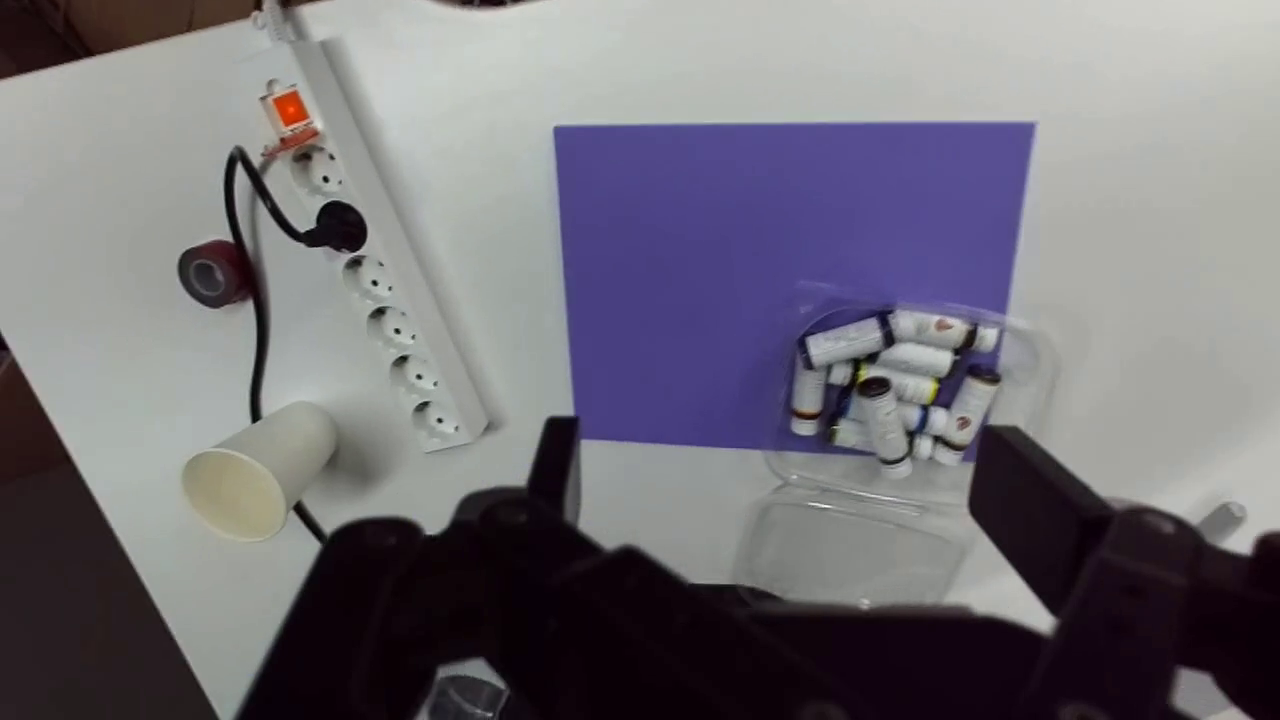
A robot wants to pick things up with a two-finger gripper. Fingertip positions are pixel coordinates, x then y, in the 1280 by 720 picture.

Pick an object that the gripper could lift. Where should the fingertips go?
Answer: [[195, 232], [243, 310]]

